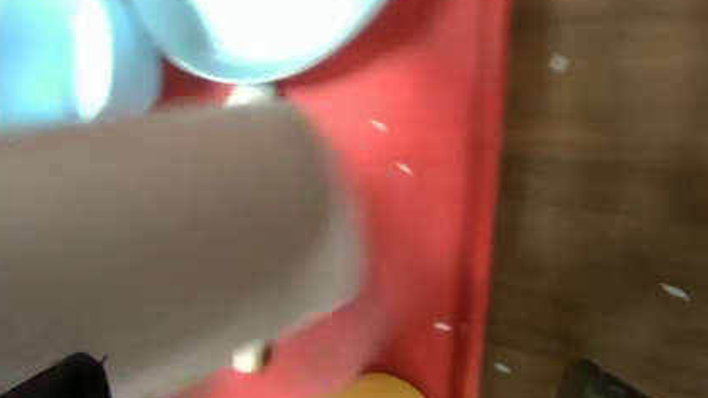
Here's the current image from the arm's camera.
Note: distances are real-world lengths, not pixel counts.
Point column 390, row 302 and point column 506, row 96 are 10 cm apart.
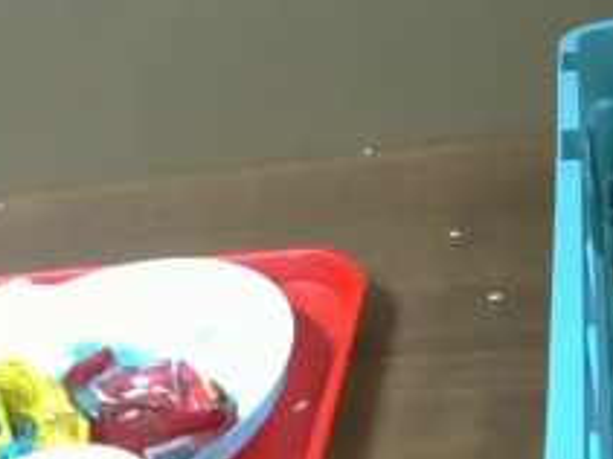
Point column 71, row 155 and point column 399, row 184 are 25 cm apart.
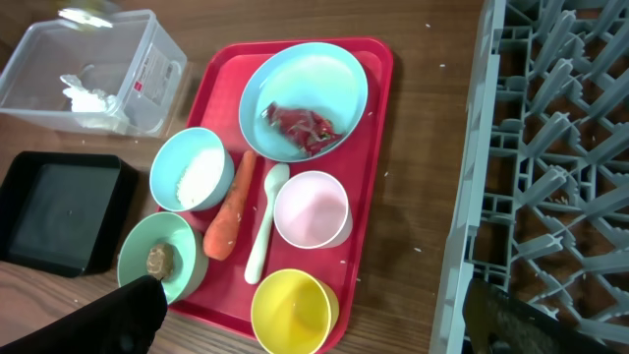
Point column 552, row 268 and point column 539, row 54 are 23 cm apart.
